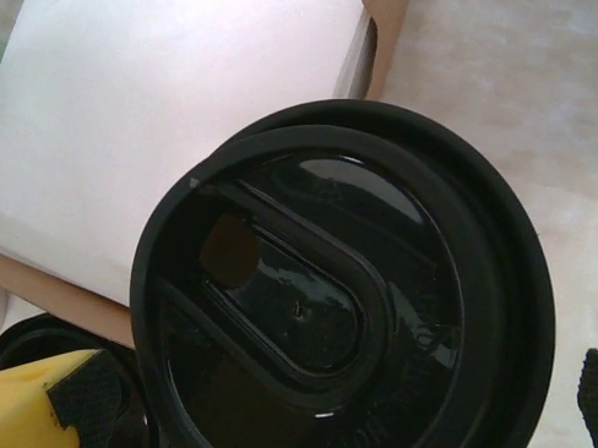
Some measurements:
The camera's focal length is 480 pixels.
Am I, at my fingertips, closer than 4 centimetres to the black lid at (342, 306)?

yes

